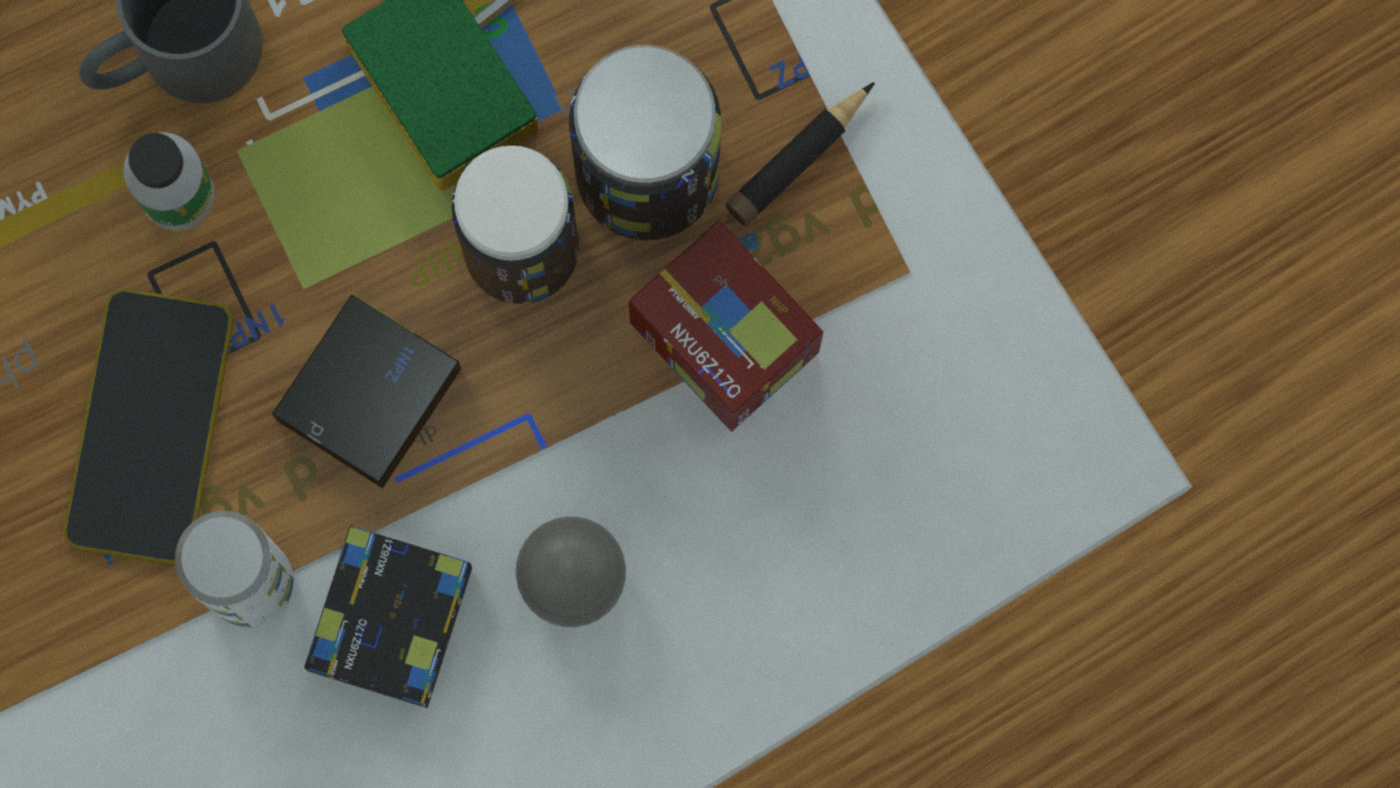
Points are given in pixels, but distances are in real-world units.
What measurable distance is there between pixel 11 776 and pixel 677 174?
532 mm

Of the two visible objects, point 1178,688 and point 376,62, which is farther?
point 1178,688

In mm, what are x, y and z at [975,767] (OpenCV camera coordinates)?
(221, 300, 2970)

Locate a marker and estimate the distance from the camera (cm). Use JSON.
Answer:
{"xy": [794, 158], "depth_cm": 220.8}

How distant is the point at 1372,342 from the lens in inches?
119.16

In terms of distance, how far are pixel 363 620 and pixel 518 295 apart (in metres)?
0.21

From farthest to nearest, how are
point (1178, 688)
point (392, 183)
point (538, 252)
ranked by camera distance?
1. point (1178, 688)
2. point (392, 183)
3. point (538, 252)

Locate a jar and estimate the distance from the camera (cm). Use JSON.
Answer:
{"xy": [645, 142], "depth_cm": 207.1}

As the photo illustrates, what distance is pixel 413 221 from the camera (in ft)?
7.28

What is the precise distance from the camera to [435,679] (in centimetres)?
216.6

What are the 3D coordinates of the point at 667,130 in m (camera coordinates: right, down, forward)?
(-0.018, -0.148, 2.072)

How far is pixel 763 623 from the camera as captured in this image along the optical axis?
2.19 metres

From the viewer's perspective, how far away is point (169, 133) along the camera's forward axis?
215.7 cm

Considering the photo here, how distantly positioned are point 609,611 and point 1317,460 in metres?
1.02

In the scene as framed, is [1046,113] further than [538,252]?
Yes

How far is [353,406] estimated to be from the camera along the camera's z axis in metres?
2.17

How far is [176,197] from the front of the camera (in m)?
2.15

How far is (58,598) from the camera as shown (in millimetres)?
2183

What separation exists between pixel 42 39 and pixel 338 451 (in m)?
0.32
